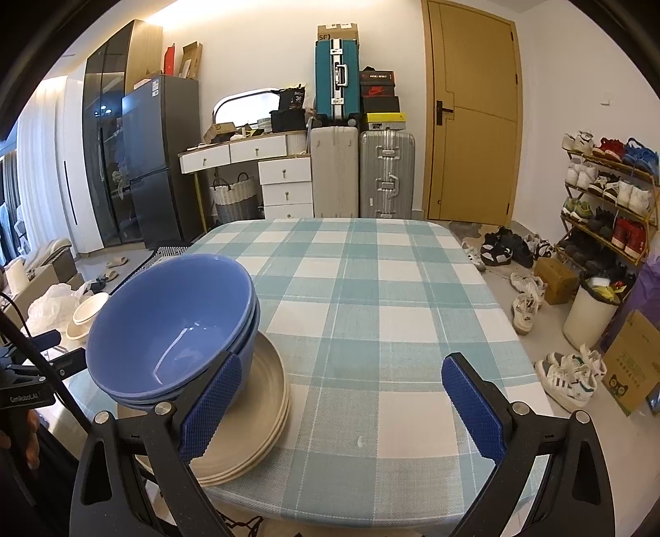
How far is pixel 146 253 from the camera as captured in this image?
1868 millimetres

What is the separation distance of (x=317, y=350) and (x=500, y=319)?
0.30 metres

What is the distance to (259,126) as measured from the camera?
162.3 cm

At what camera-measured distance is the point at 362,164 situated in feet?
5.44

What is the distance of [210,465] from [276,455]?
2.66 inches

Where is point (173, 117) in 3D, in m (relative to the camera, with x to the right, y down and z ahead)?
(-1.472, -1.471, 1.475)

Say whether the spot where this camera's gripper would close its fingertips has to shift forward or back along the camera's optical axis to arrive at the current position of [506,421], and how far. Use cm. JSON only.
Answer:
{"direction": "back", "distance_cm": 7.0}

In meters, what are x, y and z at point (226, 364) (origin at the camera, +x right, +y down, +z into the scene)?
(-0.046, 0.032, 0.092)

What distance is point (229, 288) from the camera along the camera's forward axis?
24.5 cm

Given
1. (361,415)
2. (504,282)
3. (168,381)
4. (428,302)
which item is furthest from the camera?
(504,282)

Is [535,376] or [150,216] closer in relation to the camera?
[535,376]

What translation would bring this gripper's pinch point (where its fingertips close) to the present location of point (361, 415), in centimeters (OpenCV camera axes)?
(2.0, 10.2, 11.7)

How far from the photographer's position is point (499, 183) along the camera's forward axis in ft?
7.32

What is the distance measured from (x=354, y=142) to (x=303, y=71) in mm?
982

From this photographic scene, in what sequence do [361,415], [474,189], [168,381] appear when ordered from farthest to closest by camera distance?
[474,189] > [361,415] > [168,381]

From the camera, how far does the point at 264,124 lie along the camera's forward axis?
1618mm

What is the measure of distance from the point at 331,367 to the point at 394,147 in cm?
171.0

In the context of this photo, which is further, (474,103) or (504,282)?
(474,103)

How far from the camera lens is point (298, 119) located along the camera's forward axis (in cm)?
154.6

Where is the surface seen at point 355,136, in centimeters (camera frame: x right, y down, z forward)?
(9.4, -103.1, 154.1)

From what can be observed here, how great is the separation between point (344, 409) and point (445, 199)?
2.61 metres

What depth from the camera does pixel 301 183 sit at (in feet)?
5.75

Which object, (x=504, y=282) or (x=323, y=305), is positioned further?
(x=504, y=282)

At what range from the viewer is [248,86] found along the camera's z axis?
1.69m

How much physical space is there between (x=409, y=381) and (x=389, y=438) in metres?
0.08

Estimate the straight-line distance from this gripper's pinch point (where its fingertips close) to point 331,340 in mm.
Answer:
220

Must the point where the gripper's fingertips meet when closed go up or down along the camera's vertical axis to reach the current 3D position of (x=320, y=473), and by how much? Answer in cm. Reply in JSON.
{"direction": "down", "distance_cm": 13.9}
